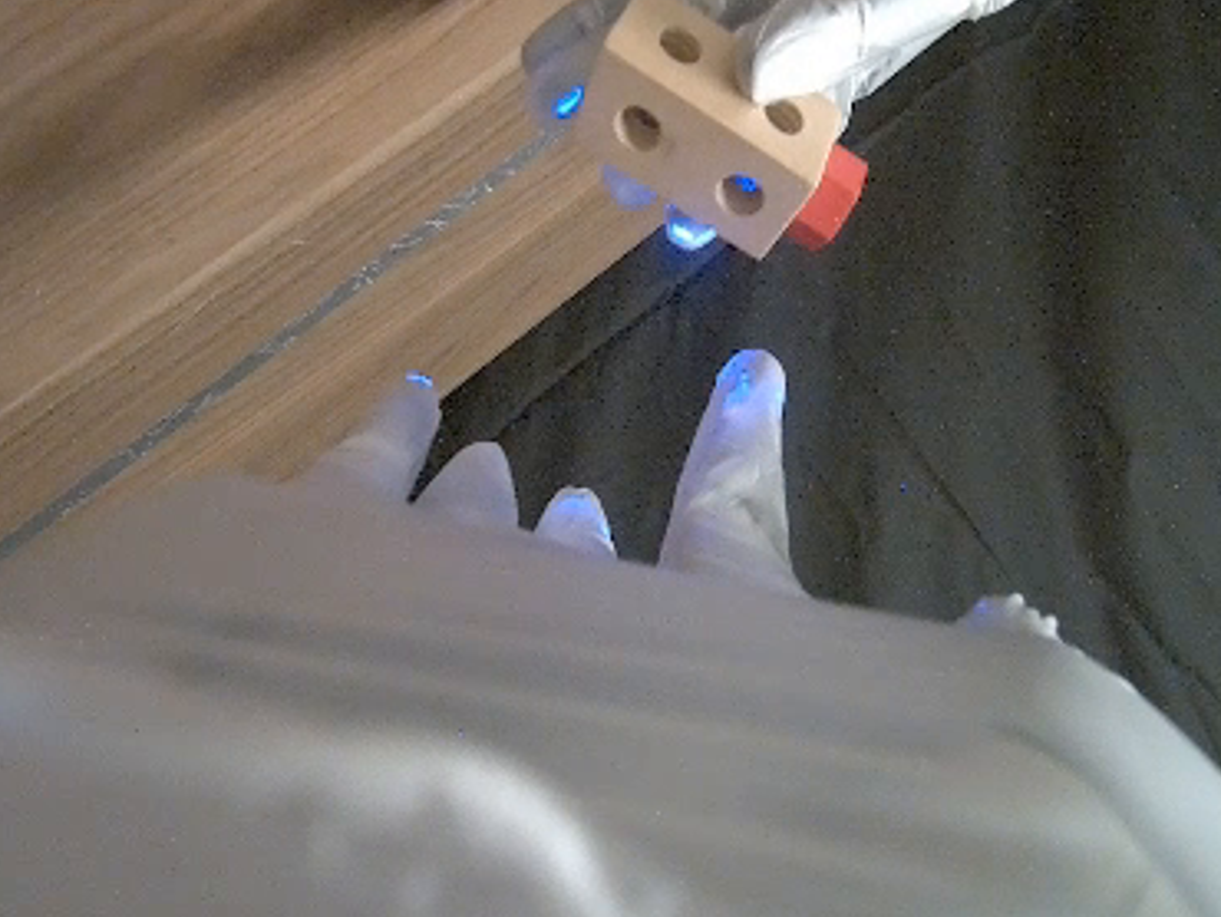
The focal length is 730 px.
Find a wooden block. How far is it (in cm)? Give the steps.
Location: (724, 153)
Edge pixels: (600, 52), (809, 191)
Size in pixels = √((809 - 600)² + (191 - 52)²) = 251 px
Real size ≈ 6.0 cm
Depth = focal length × real size / size in pixels = 730 × 6.0 / 251 = 17.5 cm
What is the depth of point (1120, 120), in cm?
80.4
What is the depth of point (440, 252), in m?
0.461
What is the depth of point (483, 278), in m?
0.534
